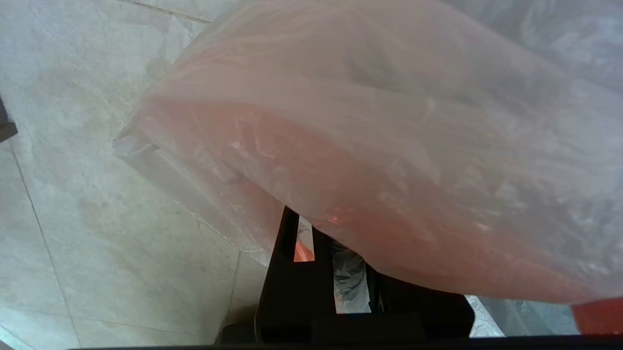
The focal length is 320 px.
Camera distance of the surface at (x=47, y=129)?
Looks like 37.9 centimetres.

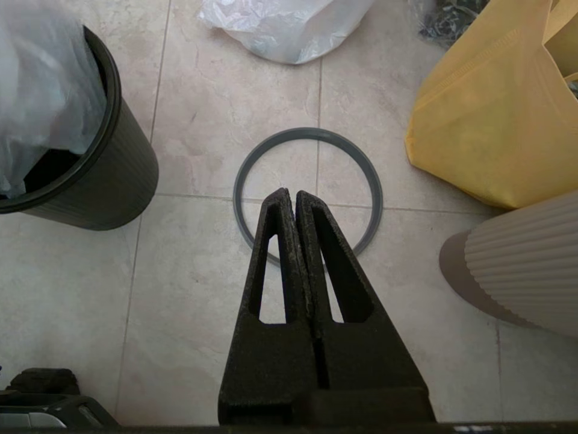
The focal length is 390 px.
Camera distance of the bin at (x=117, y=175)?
Looks like 49.0 centimetres.

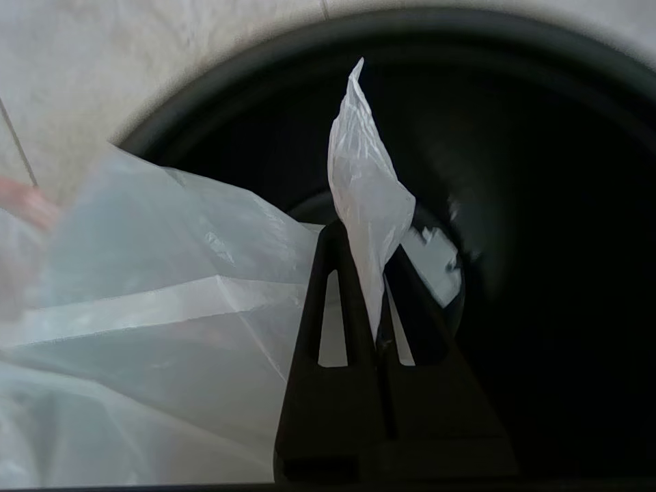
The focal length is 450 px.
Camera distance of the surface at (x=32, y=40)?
Looks like 36.6 centimetres.

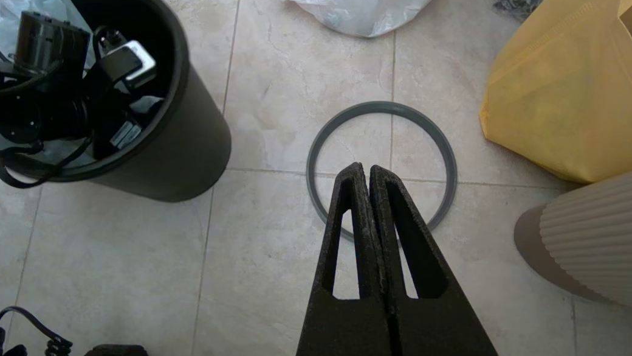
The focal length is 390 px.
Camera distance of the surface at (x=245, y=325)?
Looks like 62.3 centimetres.

